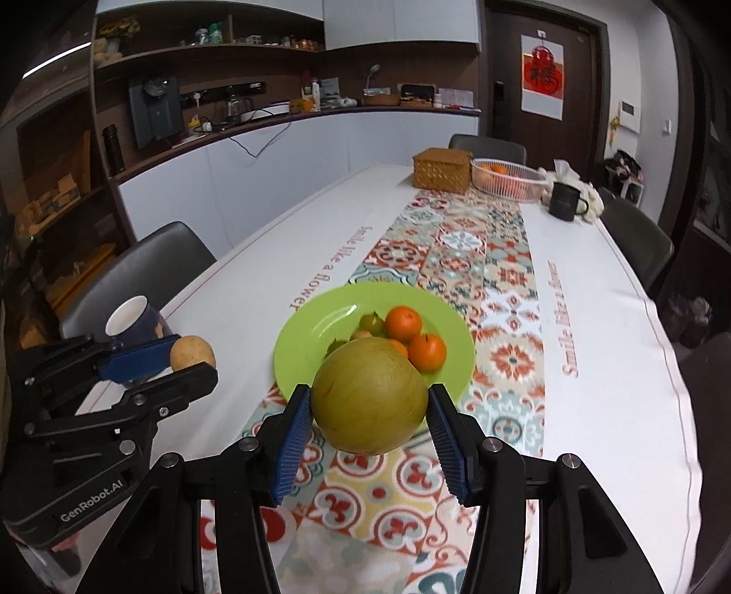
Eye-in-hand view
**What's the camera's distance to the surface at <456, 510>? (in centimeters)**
18.6cm

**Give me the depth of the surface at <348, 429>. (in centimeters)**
9.6cm

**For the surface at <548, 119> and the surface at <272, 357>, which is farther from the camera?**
The surface at <548, 119>

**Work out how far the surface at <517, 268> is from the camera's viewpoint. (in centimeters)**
44.1cm

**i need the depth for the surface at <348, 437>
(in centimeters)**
9.7cm

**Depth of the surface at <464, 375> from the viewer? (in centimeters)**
26.6cm

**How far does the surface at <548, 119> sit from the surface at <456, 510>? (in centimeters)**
239.3cm

